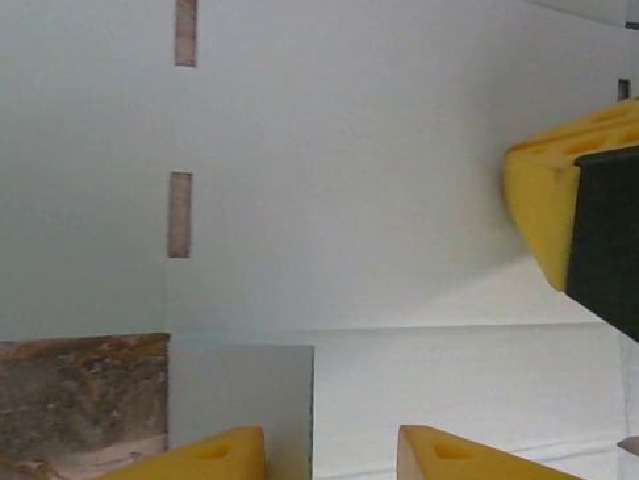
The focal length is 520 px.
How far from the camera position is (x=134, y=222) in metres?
0.119

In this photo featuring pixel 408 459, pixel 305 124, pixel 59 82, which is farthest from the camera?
pixel 305 124

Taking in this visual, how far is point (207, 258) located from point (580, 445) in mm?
139

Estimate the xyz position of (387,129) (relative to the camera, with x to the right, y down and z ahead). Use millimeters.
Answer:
(19, -31, 144)

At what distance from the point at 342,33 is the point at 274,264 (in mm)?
65

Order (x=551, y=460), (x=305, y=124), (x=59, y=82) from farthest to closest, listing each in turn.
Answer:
(x=551, y=460) → (x=305, y=124) → (x=59, y=82)

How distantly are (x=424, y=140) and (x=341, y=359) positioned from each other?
66 millimetres

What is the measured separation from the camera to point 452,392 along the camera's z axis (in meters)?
0.150

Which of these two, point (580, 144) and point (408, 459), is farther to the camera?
point (580, 144)

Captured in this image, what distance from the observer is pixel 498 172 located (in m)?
0.159

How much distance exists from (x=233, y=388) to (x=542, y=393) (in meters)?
0.108

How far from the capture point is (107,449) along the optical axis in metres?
0.115

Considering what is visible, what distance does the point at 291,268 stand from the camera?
0.133m

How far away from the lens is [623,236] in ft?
0.368

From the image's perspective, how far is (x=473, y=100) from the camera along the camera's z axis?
0.511 ft

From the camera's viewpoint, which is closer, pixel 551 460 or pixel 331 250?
pixel 331 250

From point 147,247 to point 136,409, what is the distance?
0.124 ft

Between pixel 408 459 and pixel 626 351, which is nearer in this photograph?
pixel 408 459

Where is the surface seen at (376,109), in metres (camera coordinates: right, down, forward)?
(0.016, -0.036, 0.143)

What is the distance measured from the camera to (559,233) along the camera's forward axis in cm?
12.4

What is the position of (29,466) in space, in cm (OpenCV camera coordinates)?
(-6.3, 4.9, 11.0)

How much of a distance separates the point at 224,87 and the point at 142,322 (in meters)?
0.060

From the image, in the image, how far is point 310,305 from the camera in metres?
0.135
